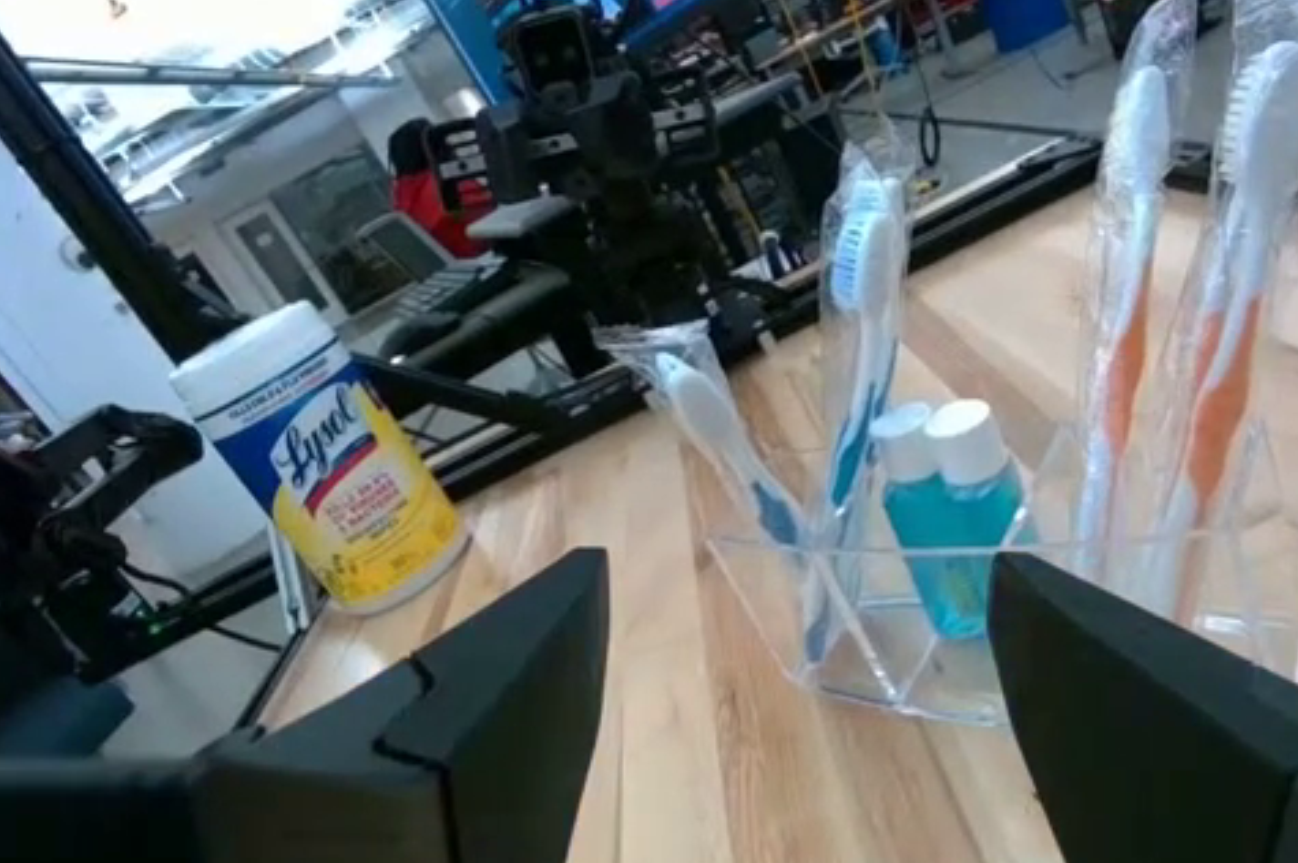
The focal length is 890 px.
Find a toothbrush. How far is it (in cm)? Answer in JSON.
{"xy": [1138, 143], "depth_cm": 24.9}
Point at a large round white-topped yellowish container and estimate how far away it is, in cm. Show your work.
Pixel: (293, 419)
Opposite edges: (235, 331), (413, 593)
Span in pixels = √((413 - 235)² + (593 - 331)²) = 317 px
True span ≈ 21.2 cm
Distance = focal length × true span / span in pixels = 890 × 21.2 / 317 = 59.5 cm
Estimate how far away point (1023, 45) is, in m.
5.934
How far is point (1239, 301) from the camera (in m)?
0.213
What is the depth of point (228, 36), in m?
4.814
